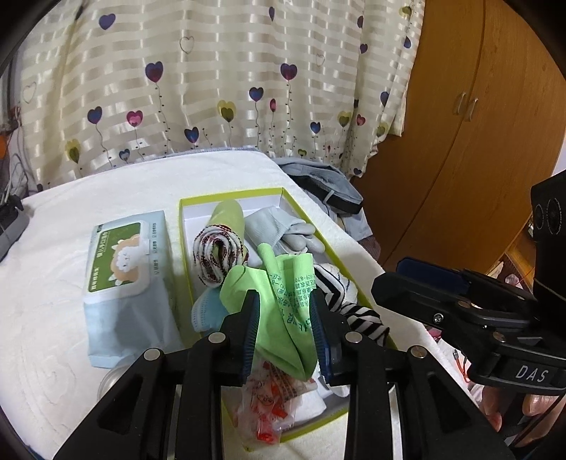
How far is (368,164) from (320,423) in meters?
1.049

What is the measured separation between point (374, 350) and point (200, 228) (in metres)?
0.255

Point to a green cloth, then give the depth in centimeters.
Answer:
(283, 308), 14.4 centimeters

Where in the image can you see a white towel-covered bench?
(71,318)

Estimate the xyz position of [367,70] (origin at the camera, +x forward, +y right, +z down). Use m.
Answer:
(0.599, 0.323, -0.646)

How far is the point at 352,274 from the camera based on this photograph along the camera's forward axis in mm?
264

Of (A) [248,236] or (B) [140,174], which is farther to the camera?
(B) [140,174]

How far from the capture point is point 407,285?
9.5 cm

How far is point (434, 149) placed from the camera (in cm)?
64.9

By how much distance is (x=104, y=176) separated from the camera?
1.073 ft

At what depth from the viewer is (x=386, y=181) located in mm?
898

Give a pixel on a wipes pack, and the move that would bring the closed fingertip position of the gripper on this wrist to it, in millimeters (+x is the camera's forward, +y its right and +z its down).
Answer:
(124, 269), offset (5, -123, -11)

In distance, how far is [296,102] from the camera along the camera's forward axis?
67.5 centimetres

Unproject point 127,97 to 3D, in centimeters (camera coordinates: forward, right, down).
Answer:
(37.3, -41.3, -37.8)

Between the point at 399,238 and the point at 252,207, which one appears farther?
the point at 399,238

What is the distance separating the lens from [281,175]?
0.419m

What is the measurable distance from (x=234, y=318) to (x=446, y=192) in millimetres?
896

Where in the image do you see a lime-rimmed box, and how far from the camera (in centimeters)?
[198, 201], 27.4 centimeters

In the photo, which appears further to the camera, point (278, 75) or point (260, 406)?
point (278, 75)

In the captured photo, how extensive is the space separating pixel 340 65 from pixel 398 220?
2.324 ft

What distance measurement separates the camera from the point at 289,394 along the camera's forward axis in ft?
0.374
